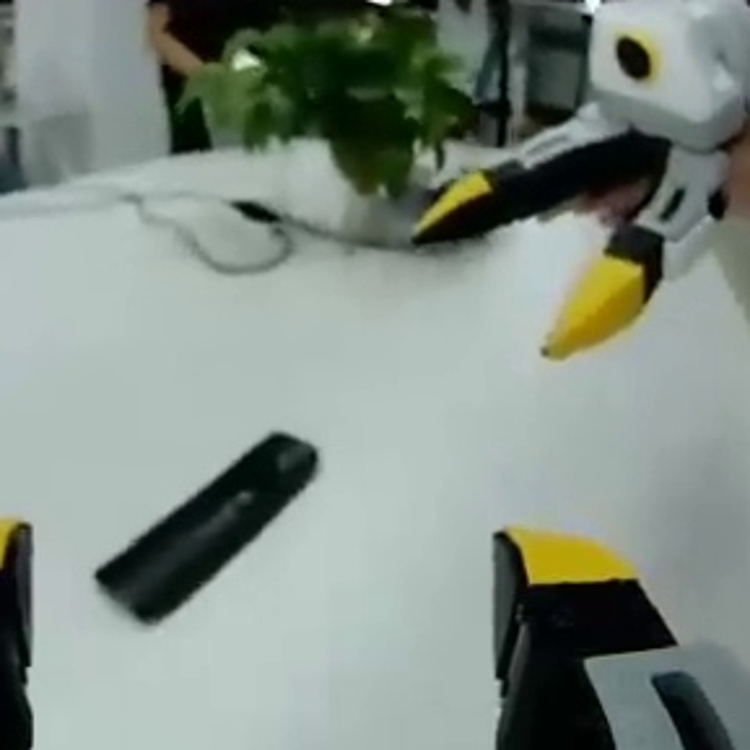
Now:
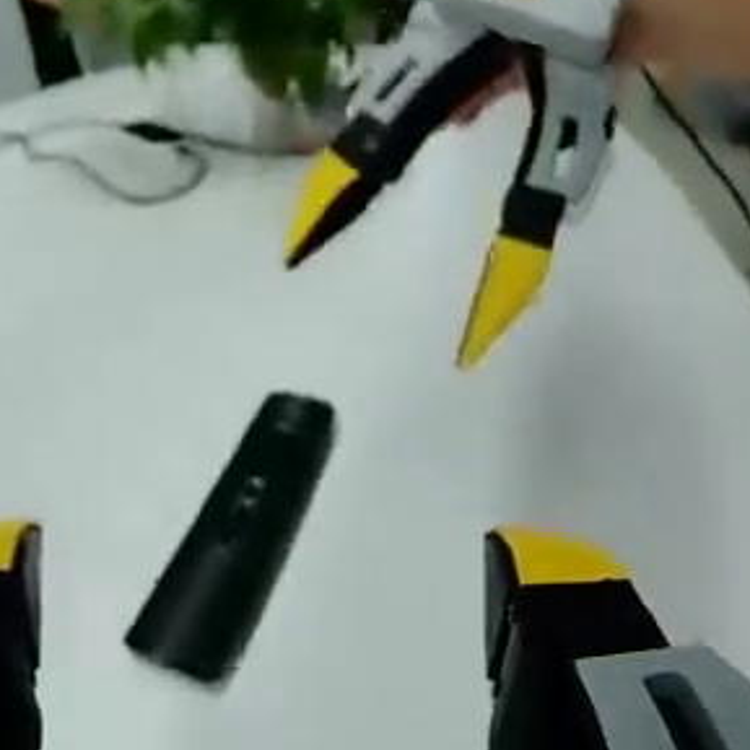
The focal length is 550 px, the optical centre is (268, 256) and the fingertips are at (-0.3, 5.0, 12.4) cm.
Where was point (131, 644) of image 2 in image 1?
[103, 577]
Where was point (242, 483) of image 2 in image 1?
[232, 494]
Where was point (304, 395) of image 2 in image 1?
[303, 440]
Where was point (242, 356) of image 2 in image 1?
[271, 404]
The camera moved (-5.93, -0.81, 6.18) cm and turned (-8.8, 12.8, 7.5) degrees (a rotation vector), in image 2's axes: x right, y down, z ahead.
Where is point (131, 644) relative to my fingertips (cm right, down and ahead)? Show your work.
In image 1: (103, 577)
Lens distortion: too large to triangulate
Depth by eye ≈ 15.5 cm
Right of the camera ≈ -4.9 cm
Down from the camera ≈ 13.8 cm
From the fingertips = (right, down, depth) - fingertips = (-4.9, 13.8, 15.5) - (-0.3, 5.0, 12.4) = (-4.6, 8.8, 3.1) cm
If I closed now, would that point be between the fingertips? no
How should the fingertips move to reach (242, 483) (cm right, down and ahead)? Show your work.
In image 1: (232, 494)
Lens distortion: large, but it mostly cancels out here
Without the rotation = (232, 494) rotated by (8.8, -12.8, -7.5) degrees = (136, 416)
Parallax in x = 136 - 242 = -106 px
Pixels from centre = 136 - 268 = -132 px
Depth = (focal length · move right - pixels from centre · move ahead) / parallax = (550 · (-5.93) - (-132) · 6.18) / (-106) = (-3261.5 - (-815.76)) / (-106) = -2445.74 / (-106) = 23.1 cm
Right of the camera ≈ -1.2 cm
Down from the camera ≈ 10.1 cm
From the fingertips = (right, down, depth) - fingertips = (-1.2, 10.1, 23.1) - (-0.3, 5.0, 12.4) = (-0.9, 5.1, 10.7) cm
If I closed now, would that point be between the fingertips? no
